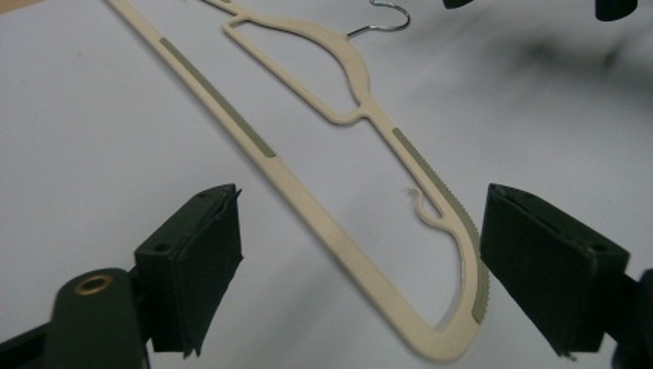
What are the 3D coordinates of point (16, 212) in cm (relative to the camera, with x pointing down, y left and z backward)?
(1.5, 16.2, -17.3)

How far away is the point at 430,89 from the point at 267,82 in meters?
0.12

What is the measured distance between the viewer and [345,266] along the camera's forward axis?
0.16 metres

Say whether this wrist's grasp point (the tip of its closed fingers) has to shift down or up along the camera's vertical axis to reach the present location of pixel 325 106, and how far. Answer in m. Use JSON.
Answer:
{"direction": "up", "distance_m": 0.060}

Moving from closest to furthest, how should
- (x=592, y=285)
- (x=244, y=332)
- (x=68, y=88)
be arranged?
(x=592, y=285) < (x=244, y=332) < (x=68, y=88)

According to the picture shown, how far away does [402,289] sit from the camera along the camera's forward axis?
158 millimetres

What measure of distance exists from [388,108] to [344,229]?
0.10 metres

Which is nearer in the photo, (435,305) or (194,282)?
(194,282)

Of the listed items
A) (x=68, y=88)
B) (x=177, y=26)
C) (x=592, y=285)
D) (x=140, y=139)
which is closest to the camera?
(x=592, y=285)

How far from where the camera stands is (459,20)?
0.31 metres

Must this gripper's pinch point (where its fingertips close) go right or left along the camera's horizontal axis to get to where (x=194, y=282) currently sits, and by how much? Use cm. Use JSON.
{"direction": "left", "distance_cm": 3.7}

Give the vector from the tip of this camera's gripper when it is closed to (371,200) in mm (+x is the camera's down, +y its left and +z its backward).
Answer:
(2, -16, -74)

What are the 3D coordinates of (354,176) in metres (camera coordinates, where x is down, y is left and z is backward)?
(-0.005, -0.016, -0.197)

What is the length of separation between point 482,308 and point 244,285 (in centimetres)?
11.1

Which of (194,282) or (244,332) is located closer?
(194,282)

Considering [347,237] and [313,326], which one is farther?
[347,237]

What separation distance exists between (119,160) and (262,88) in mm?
103

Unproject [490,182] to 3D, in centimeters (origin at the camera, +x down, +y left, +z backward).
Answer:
(-0.1, -9.7, -19.8)

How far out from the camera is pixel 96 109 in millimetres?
219

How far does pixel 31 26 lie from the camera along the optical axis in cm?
27.1

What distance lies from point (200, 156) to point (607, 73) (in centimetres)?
31.8

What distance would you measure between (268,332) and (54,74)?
0.24 metres

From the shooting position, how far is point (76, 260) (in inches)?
6.28

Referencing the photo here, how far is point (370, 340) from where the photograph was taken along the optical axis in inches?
5.69

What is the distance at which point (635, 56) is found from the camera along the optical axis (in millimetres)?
282

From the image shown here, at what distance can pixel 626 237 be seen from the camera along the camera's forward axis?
18.1cm

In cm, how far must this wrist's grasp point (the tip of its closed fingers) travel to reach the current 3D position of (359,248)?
6.2
